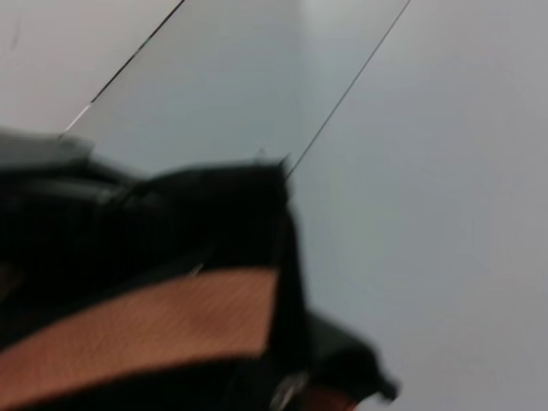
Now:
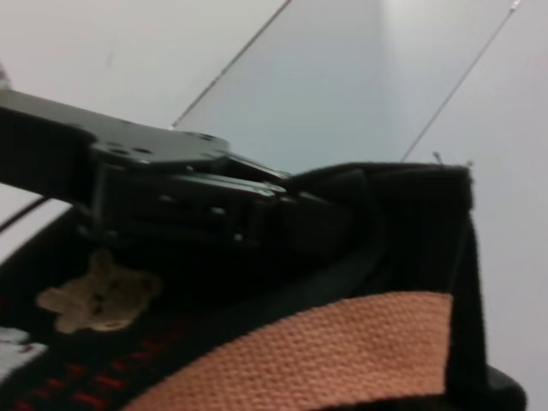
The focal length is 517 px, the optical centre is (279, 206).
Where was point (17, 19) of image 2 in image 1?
out of view
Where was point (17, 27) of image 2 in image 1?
out of view
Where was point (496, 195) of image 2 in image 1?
[399, 168]
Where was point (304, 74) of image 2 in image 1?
[218, 53]
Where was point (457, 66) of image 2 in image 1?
[363, 44]
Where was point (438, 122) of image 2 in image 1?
[347, 100]
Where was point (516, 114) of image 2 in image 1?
[417, 90]
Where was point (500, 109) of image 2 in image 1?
[402, 85]
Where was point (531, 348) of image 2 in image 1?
[430, 307]
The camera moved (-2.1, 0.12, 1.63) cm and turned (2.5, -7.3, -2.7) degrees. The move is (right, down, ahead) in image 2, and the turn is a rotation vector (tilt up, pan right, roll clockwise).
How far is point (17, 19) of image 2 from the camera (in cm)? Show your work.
Same point in image 1: out of view, so can't triangulate
Estimated depth ≈ 69.8 cm
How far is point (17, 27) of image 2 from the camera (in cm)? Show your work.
Same point in image 1: out of view, so can't triangulate
Estimated depth ≈ 70.2 cm
